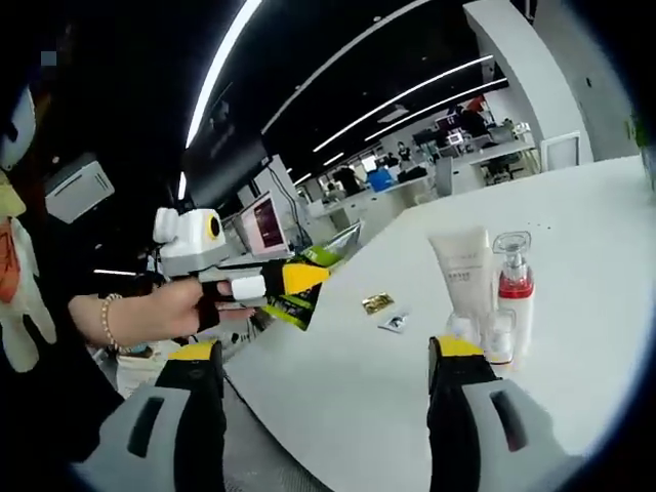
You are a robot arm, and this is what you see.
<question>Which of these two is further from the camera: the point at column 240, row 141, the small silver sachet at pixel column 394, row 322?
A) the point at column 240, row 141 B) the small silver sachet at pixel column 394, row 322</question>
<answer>A</answer>
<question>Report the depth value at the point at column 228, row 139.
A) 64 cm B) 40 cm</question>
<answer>A</answer>
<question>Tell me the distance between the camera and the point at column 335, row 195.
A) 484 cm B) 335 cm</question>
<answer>A</answer>
